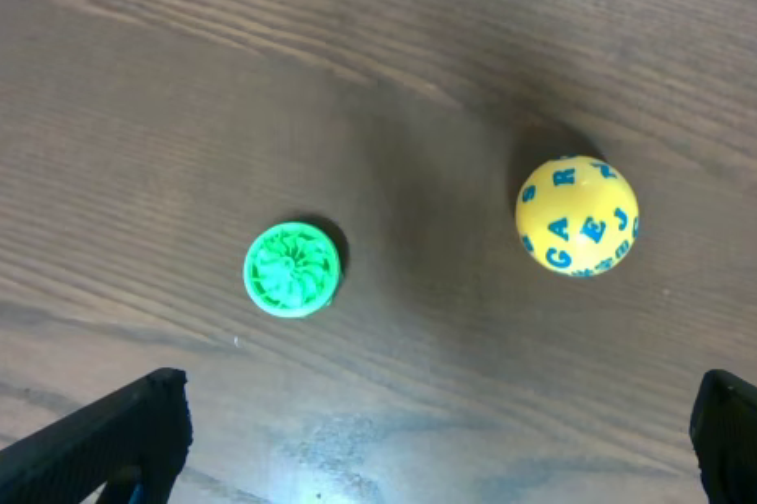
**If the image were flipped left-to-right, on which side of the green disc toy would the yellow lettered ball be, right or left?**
Left

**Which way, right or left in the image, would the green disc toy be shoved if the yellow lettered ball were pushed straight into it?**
Left

